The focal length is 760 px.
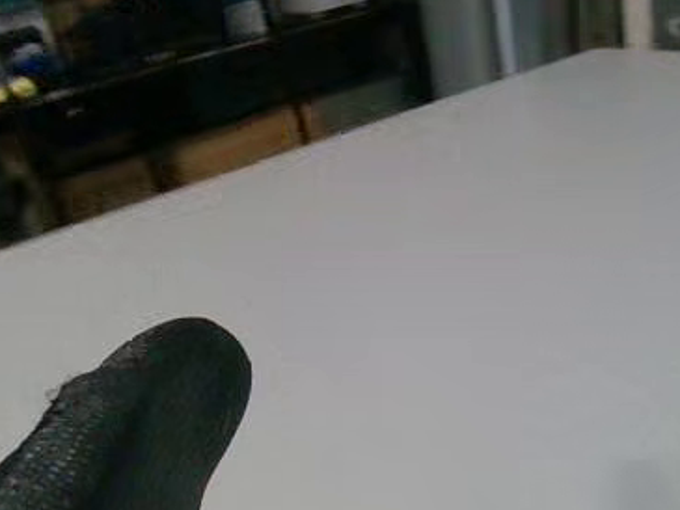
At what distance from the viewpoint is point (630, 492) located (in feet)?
0.850

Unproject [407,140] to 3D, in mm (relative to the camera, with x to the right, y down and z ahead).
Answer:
(75, -125, 845)

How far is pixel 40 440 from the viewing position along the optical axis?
0.226ft

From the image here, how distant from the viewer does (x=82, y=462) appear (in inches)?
2.60

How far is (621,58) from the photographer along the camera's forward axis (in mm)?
906

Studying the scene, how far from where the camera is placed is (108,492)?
0.066 meters

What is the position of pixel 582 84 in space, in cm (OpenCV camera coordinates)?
(28.4, -20.0, 88.2)

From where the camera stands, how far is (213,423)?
0.091m

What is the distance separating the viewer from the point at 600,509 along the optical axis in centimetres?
25.5

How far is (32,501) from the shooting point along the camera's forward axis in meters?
0.062

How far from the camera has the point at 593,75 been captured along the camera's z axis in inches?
35.16

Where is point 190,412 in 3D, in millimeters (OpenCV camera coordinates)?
(-16, 17, 84)
